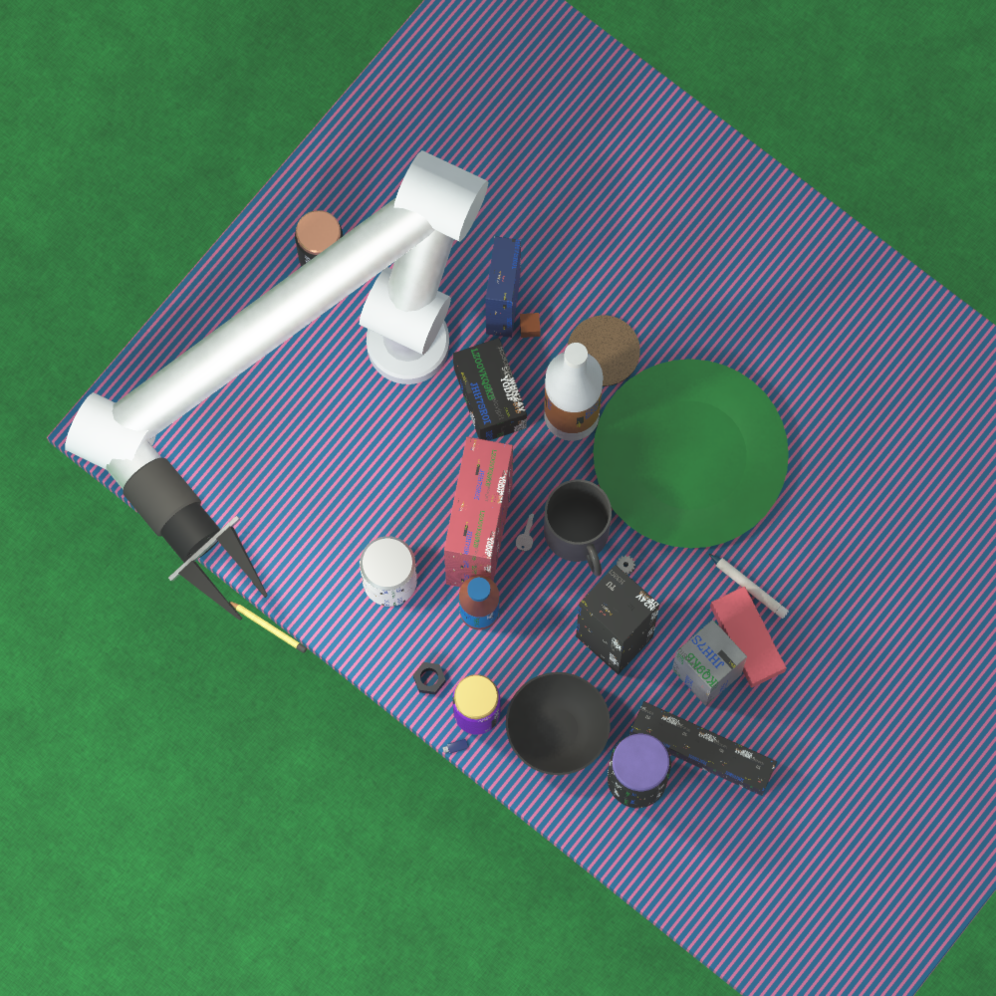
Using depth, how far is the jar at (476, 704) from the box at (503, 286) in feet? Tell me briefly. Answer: About 1.8 feet apart.
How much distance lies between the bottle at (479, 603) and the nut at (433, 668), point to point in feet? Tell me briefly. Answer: About 0.4 feet, straight-line.
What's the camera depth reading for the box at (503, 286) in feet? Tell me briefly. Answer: I'd say 16.1 feet.
